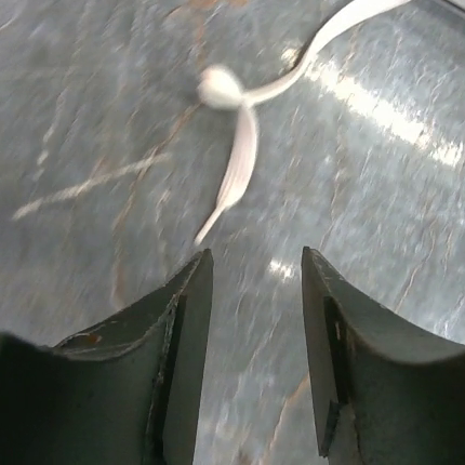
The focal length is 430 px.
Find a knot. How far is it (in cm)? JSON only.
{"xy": [220, 89], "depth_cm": 17.7}
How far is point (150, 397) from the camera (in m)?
0.067
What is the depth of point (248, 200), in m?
0.188
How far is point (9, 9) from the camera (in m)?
0.159
